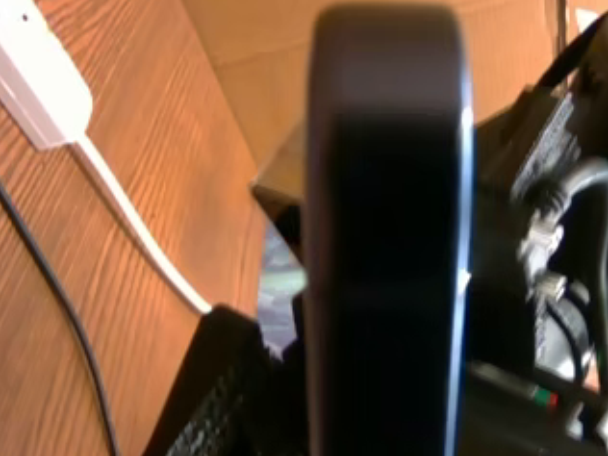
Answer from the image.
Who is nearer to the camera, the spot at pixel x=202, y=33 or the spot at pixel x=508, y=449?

The spot at pixel x=508, y=449.

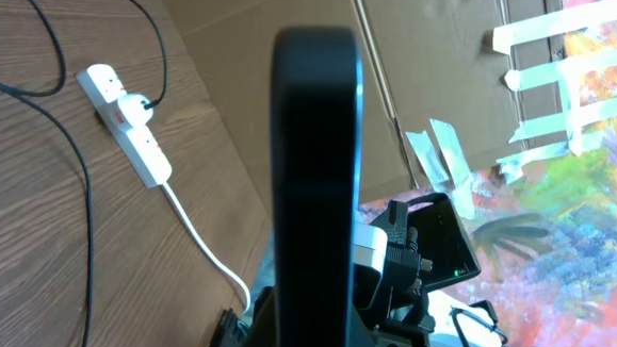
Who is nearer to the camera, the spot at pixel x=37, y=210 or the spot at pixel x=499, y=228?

The spot at pixel x=37, y=210.

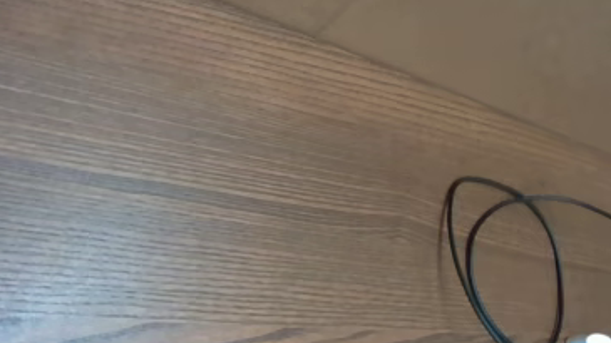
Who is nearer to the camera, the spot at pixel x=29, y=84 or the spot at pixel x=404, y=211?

The spot at pixel x=29, y=84.

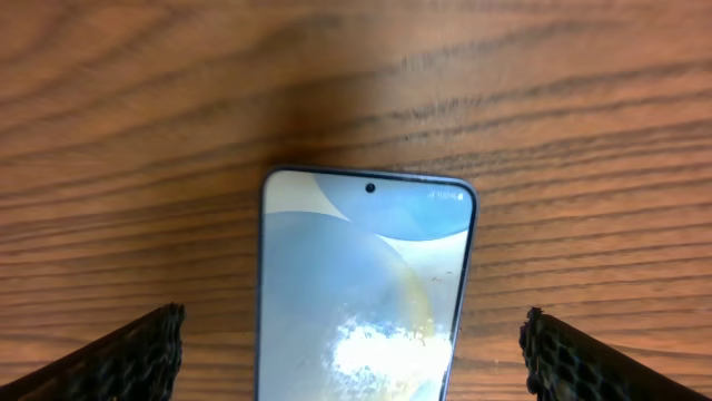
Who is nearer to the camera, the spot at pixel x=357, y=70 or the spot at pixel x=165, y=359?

The spot at pixel x=165, y=359.

